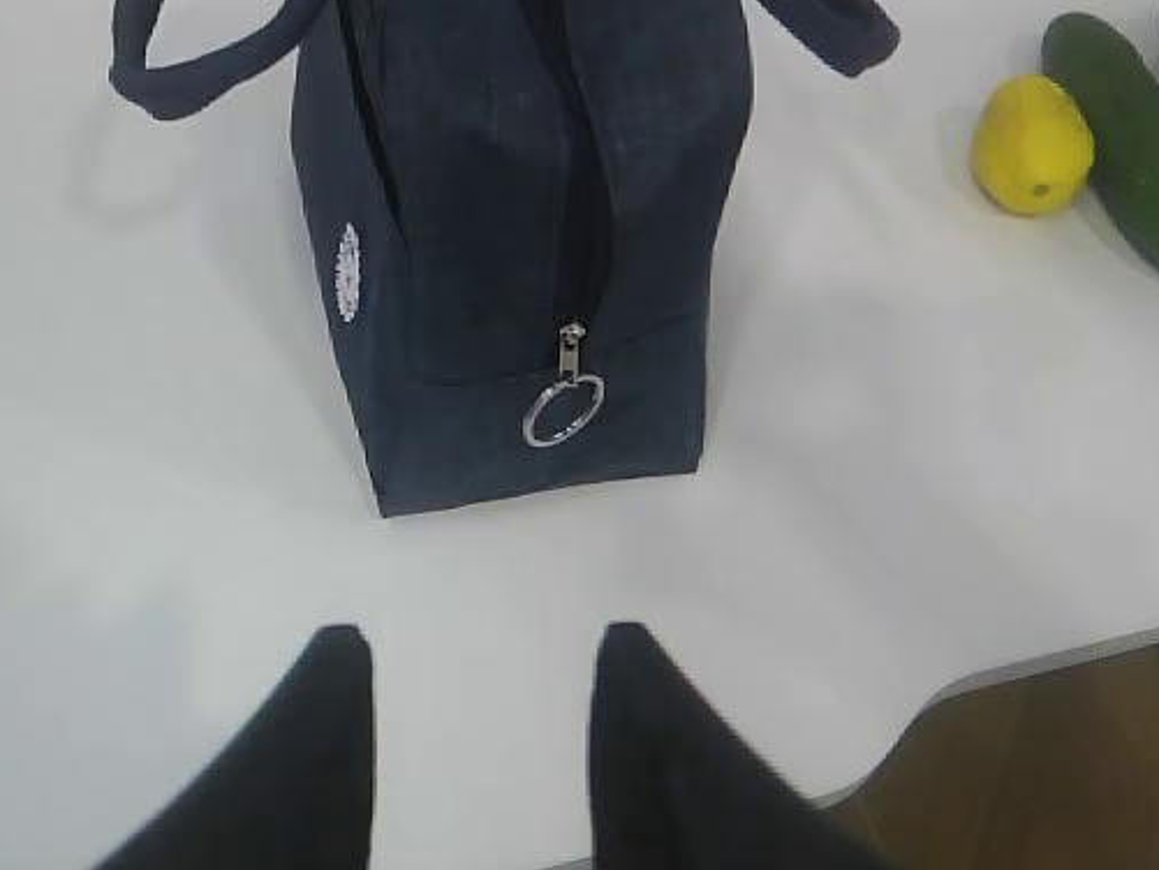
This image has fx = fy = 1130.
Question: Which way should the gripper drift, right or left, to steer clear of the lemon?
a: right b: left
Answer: b

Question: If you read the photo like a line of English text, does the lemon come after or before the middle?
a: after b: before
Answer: a

